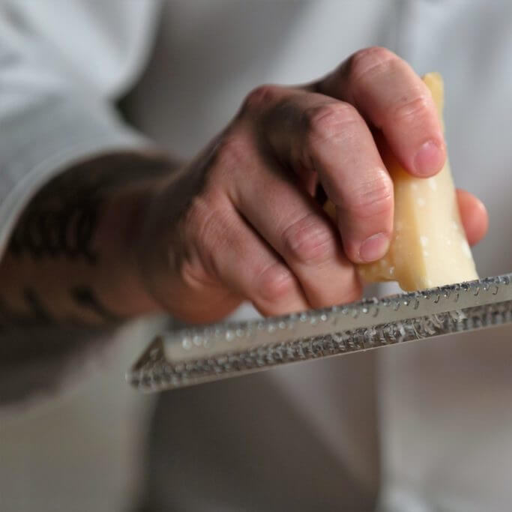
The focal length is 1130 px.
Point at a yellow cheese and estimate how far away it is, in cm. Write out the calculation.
Location: (423, 226)
Endpoints: (420, 288), (432, 73)
Size in pixels = sqrt((432 - 420)^2 + (288 - 73)^2) = 215 px
True size ≈ 8.6 cm
Depth = focal length * true size / size in pixels = 1130 * 8.6 / 215 = 45.2 cm
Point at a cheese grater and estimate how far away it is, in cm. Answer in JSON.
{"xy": [415, 315], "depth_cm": 42.1}
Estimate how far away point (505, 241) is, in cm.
58.7
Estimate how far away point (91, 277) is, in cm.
65.4
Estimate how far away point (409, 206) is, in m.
0.451
